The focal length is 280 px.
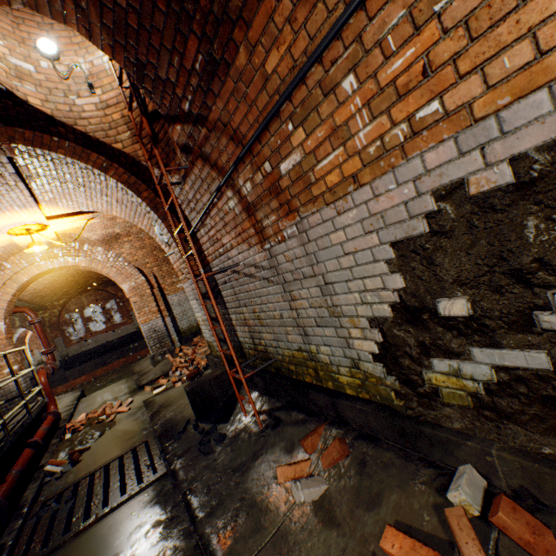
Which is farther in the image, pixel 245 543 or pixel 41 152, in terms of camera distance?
pixel 41 152

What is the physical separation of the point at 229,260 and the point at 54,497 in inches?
164

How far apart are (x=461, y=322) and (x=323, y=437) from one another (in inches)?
65.4

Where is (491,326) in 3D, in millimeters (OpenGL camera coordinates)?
(1045, -236, -1362)

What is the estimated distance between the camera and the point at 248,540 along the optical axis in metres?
2.09

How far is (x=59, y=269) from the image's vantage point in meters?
8.77

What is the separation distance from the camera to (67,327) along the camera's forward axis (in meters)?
20.2

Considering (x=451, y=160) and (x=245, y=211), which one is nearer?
(x=451, y=160)

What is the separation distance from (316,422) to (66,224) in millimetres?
7556

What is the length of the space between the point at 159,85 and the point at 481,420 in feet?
11.6

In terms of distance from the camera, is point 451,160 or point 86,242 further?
point 86,242

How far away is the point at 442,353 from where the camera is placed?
5.31 feet

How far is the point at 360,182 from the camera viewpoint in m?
1.67

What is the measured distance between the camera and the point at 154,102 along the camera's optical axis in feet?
8.96

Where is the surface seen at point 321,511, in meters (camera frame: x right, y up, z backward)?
(0.31, -1.70, -2.02)

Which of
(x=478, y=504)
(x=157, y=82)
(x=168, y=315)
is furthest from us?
(x=168, y=315)

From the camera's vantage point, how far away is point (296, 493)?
209 cm

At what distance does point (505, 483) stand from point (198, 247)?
13.2 ft

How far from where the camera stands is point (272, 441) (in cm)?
291

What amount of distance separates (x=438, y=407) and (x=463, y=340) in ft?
1.82

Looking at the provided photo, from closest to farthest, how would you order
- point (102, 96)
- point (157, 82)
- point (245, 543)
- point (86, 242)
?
point (245, 543)
point (157, 82)
point (102, 96)
point (86, 242)

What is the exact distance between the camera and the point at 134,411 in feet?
20.7

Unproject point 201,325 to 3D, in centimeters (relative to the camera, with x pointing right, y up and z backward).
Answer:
(-161, -99, -582)
